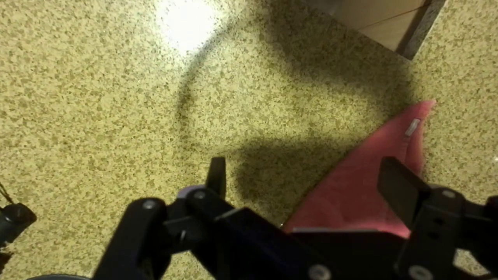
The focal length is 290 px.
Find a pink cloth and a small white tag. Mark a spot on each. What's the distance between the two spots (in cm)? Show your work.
Pink cloth: pixel (344, 205), depth ~ 46.1 cm
Small white tag: pixel (412, 127), depth ~ 43.8 cm
Difference in the image plane ~ 15.8 cm
Depth difference = 46.1 - 43.8 = 2.3 cm
Straight-line distance = sqrt(difference in the image plane**2 + depth difference**2) = sqrt(15.8**2 + 2.3**2) = 16.0 cm
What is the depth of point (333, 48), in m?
0.417
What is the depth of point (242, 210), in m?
0.097
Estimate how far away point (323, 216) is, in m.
0.452
